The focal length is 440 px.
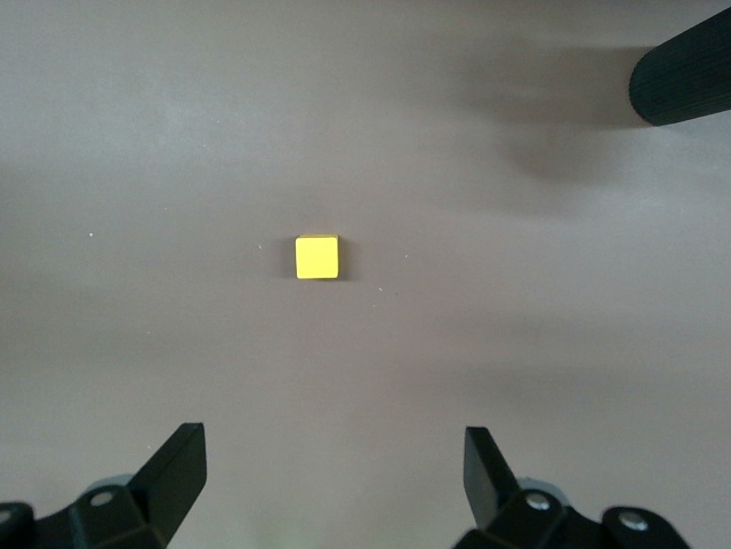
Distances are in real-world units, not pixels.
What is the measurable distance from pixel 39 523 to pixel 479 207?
54.2 cm

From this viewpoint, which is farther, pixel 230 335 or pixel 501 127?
pixel 230 335

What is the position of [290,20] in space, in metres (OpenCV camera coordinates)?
(-0.095, -0.312, 0.534)

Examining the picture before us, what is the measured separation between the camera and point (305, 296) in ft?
1.95

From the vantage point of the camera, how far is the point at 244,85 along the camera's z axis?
54.6 cm

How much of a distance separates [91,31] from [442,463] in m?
0.73

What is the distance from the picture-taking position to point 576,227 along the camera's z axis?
58.1cm

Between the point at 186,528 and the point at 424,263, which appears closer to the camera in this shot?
the point at 424,263

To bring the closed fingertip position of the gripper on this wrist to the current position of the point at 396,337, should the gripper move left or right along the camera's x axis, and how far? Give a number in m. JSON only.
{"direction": "right", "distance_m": 0.050}

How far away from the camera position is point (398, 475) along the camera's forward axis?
0.64 metres

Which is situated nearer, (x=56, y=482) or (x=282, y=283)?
(x=282, y=283)

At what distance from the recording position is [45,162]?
560 mm

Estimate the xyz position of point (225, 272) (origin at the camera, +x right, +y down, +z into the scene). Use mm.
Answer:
(-190, -5, 587)

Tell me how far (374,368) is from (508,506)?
1.683ft

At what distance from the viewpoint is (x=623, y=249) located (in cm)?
58.6

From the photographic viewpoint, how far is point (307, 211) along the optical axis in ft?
1.88

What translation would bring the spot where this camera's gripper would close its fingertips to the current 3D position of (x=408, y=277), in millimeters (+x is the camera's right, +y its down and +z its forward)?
(64, -58, 426)

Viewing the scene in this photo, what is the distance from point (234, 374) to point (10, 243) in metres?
0.34

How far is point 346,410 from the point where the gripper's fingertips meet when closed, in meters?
0.48

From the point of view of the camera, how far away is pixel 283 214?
1.884ft

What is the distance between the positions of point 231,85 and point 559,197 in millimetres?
441

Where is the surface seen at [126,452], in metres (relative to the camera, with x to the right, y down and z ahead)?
(-0.348, 0.253, 0.630)

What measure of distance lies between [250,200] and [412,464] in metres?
0.43

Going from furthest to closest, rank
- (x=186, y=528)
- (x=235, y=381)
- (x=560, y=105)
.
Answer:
(x=186, y=528)
(x=235, y=381)
(x=560, y=105)

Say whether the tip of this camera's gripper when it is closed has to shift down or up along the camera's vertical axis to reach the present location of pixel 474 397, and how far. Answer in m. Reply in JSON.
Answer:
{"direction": "down", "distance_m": 0.110}

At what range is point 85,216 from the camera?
1.877ft

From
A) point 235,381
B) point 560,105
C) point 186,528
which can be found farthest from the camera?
point 186,528
